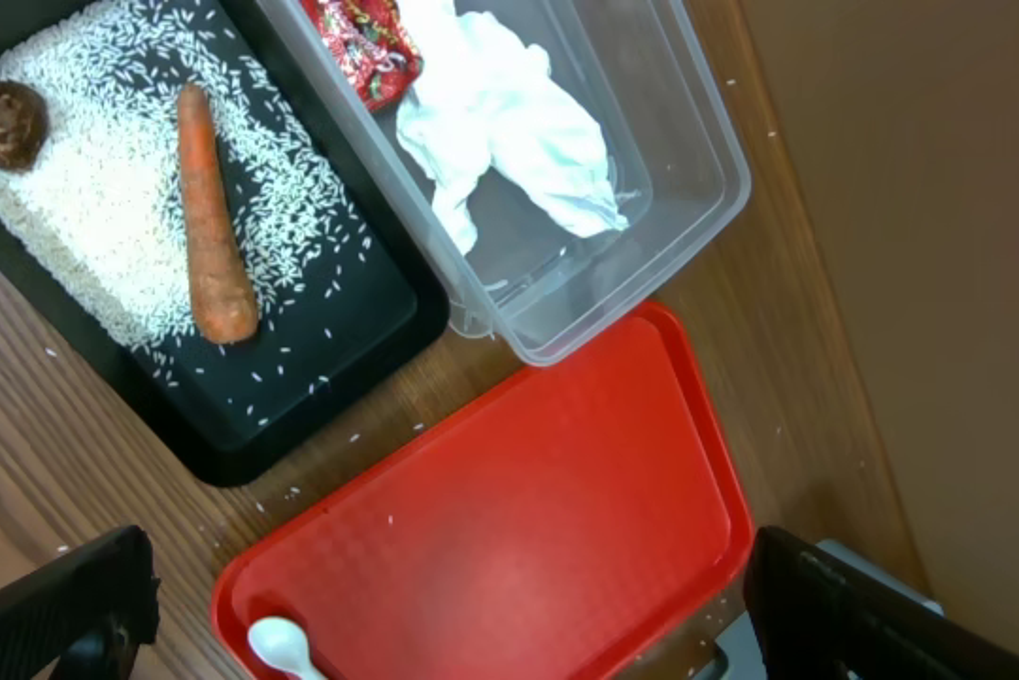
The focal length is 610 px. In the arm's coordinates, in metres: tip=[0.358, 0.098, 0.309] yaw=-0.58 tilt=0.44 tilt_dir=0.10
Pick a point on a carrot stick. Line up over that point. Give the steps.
Carrot stick: pixel (223, 310)
Going straight down, the gripper lands at: (281, 305)
Offset right in the picture ~ -0.035 m
Offset up in the picture ~ 0.002 m
Picture right, in the arm's axes = (cos(yaw), sin(yaw)) = (cos(-0.58), sin(-0.58)) = (0.836, -0.548)
Picture up, in the arm's axes = (-sin(yaw), cos(yaw)) = (0.548, 0.836)
Move = offset right * picture right + offset up * picture up = -0.035 * (0.836, -0.548) + 0.002 * (0.548, 0.836) = (-0.028, 0.021) m
New position = tip + move = (0.358, 0.098) + (-0.028, 0.021) = (0.330, 0.119) m
Length of the move = sqrt((-0.028)**2 + 0.021**2) = 0.035 m
Lined up already (within 0.02 m)? 0.035 >= 0.02, so no
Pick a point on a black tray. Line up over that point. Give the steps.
Black tray: pixel (387, 318)
Going straight down, the gripper lands at: (281, 305)
Offset right in the picture ~ 0.068 m
Offset up in the picture ~ -0.011 m
Picture right, in the arm's axes = (cos(yaw), sin(yaw)) = (cos(-0.58), sin(-0.58)) = (0.836, -0.548)
Picture up, in the arm's axes = (-sin(yaw), cos(yaw)) = (0.548, 0.836)
Move = offset right * picture right + offset up * picture up = 0.068 * (0.836, -0.548) + (-0.011) * (0.548, 0.836) = (0.051, -0.046) m
New position = tip + move = (0.358, 0.098) + (0.051, -0.046) = (0.409, 0.052) m
Length of the move = sqrt(0.051**2 + (-0.046)**2) = 0.069 m
Lined up already (within 0.02 m)? 0.069 >= 0.02, so no
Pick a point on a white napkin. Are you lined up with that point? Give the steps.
White napkin: pixel (487, 114)
Going straight down, the gripper lands at: (281, 305)
Offset right in the picture ~ 0.123 m
Offset up in the picture ~ 0.117 m
Picture right, in the arm's axes = (cos(yaw), sin(yaw)) = (cos(-0.58), sin(-0.58)) = (0.836, -0.548)
Picture up, in the arm's axes = (-sin(yaw), cos(yaw)) = (0.548, 0.836)
Move = offset right * picture right + offset up * picture up = 0.123 * (0.836, -0.548) + 0.117 * (0.548, 0.836) = (0.167, 0.030) m
New position = tip + move = (0.358, 0.098) + (0.167, 0.030) = (0.525, 0.128) m
Length of the move = sqrt(0.167**2 + 0.030**2) = 0.170 m
Lined up (within 0.02 m)? 0.170 >= 0.02, so no
